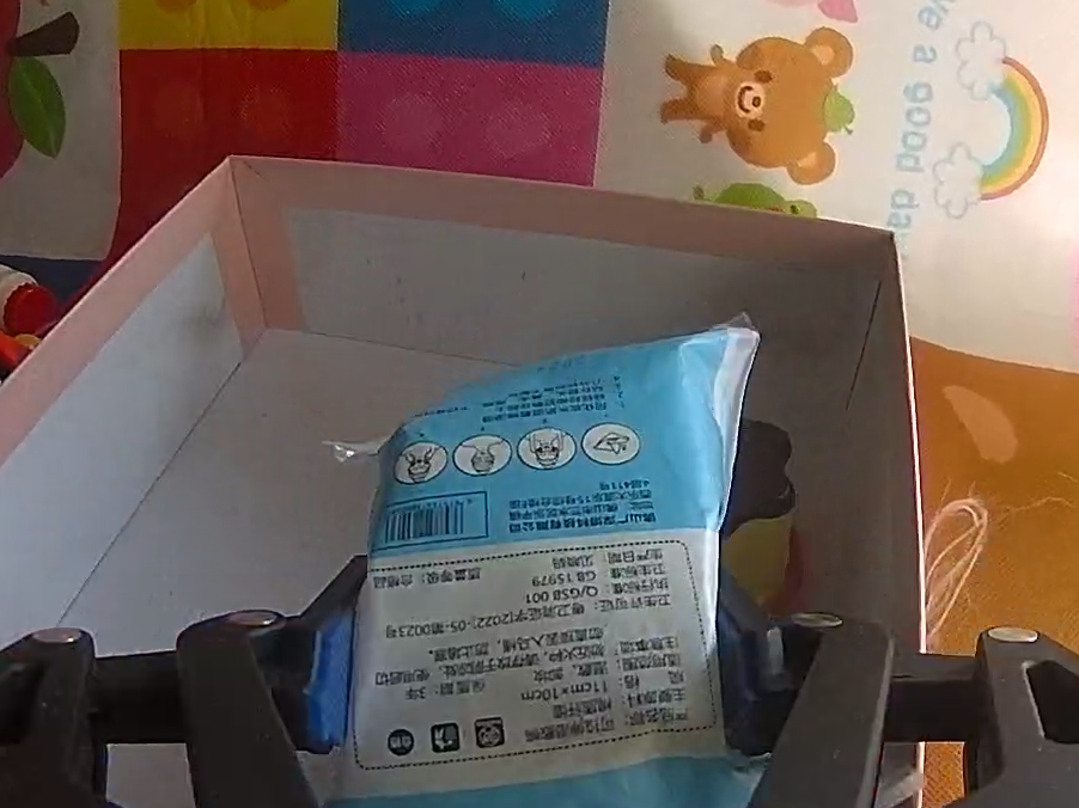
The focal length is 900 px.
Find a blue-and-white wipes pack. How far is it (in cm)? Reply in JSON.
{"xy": [536, 678], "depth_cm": 10.4}
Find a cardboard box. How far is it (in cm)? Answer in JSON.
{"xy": [151, 478], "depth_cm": 24.2}
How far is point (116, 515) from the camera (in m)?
0.226
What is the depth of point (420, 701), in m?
0.103
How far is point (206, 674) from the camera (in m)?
0.078
